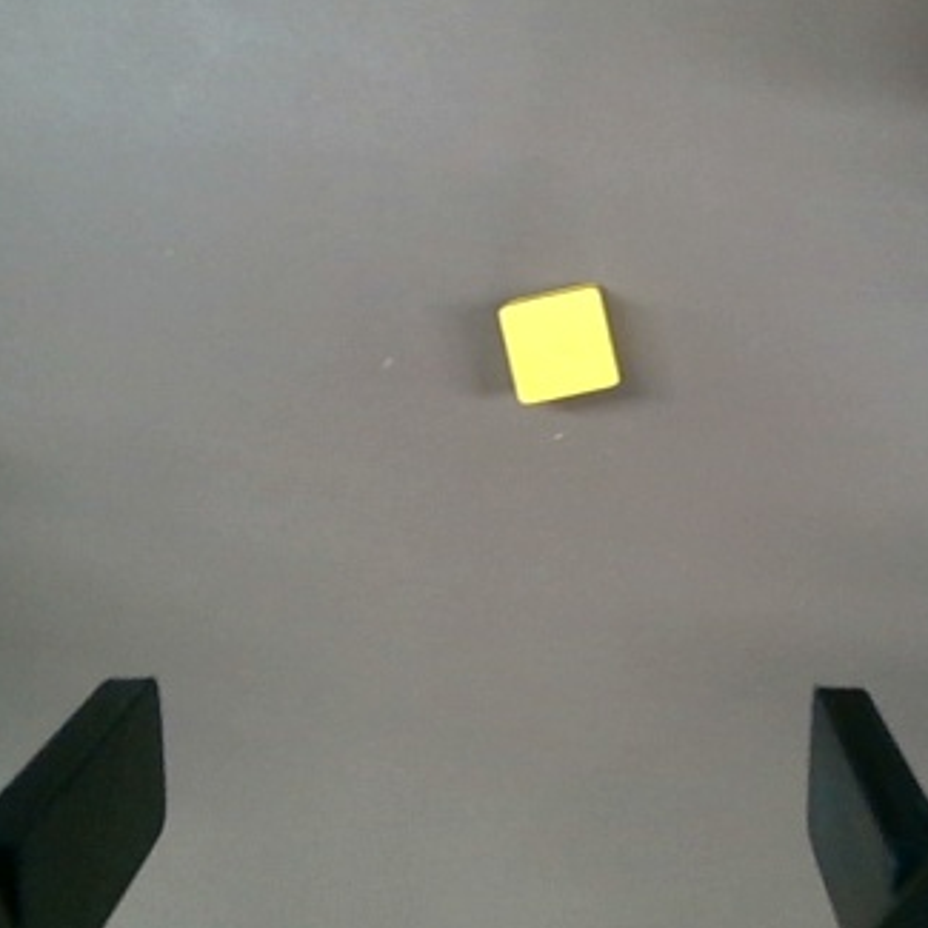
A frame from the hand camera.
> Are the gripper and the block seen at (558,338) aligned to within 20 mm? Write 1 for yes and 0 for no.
1
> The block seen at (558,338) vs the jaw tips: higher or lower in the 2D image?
Higher.
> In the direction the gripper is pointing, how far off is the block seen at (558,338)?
15.0 in.
